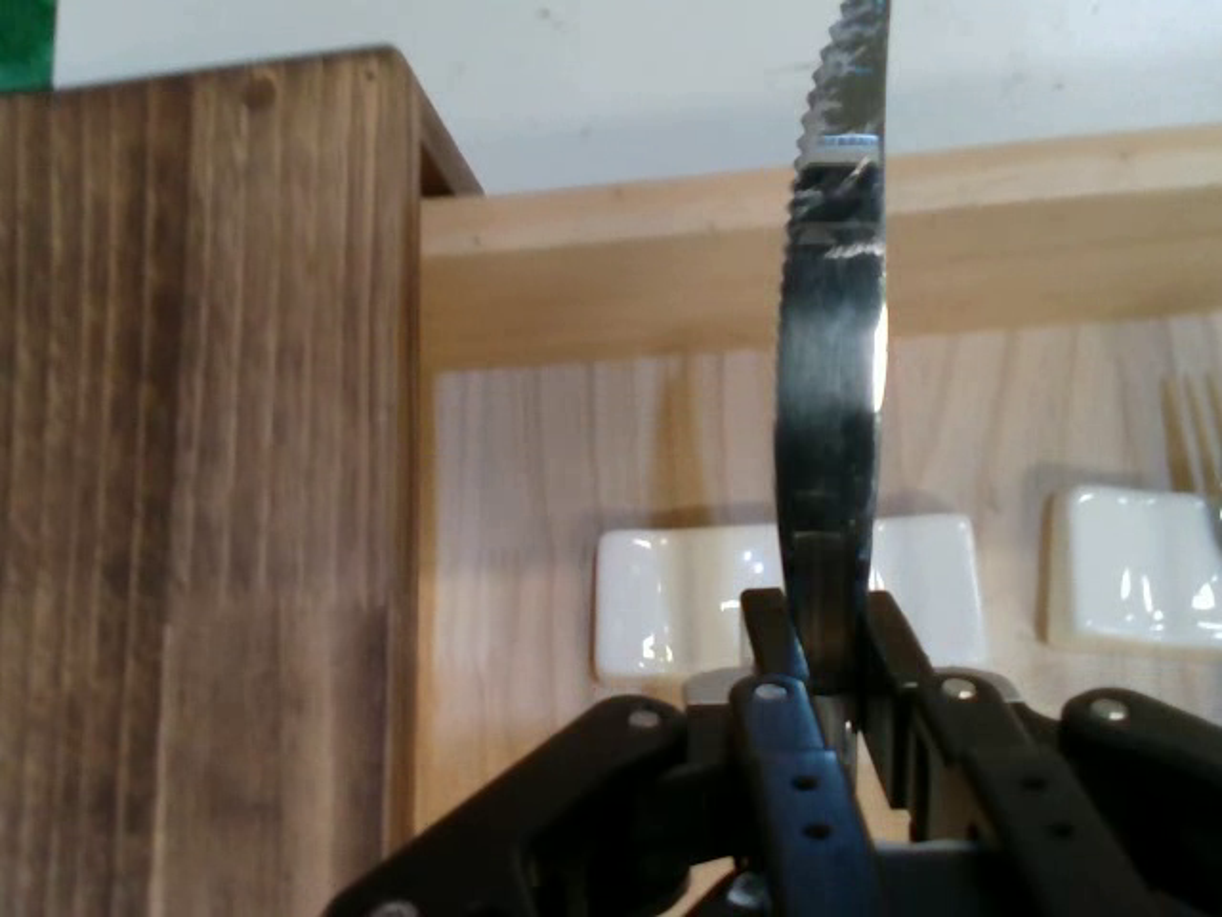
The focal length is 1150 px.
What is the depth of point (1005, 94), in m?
0.384
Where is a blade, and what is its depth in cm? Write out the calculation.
Pixel: (833, 291)
Endpoints: (780, 343), (885, 348)
Apparent size = √((885 - 780)² + (348 - 343)²) = 105 px
Real size ≈ 1.3 cm
Depth = focal length × real size / apparent size = 1150 × 1.3 / 105 = 14.2 cm
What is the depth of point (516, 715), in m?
0.335
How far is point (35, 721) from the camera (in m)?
0.243
